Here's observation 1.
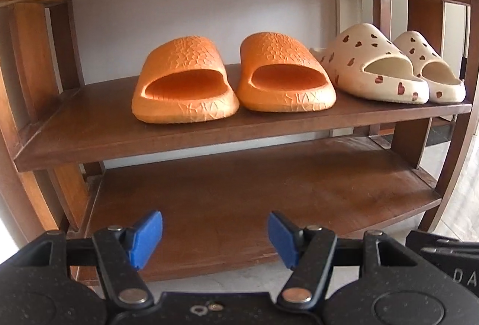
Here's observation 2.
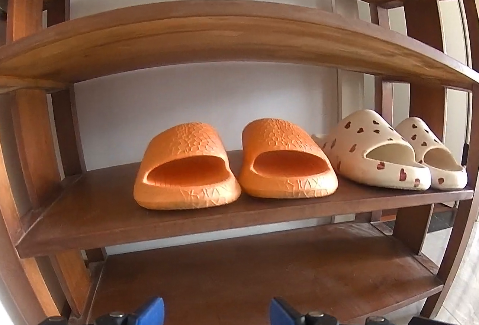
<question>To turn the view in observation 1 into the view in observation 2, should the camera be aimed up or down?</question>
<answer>up</answer>
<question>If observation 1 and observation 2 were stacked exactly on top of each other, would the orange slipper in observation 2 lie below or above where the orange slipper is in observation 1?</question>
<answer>below</answer>
